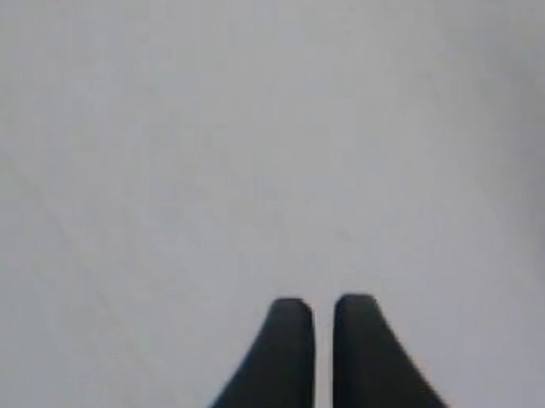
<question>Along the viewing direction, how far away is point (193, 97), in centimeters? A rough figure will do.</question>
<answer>approximately 27cm</answer>
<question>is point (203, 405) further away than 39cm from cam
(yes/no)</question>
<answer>no</answer>
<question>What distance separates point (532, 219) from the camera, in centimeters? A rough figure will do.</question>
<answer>approximately 27cm</answer>
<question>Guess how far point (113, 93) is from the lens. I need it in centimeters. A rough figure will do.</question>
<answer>approximately 27cm</answer>
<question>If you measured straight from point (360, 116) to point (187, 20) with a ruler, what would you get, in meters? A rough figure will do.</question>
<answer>approximately 0.07m</answer>
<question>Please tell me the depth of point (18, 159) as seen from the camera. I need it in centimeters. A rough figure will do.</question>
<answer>approximately 27cm</answer>
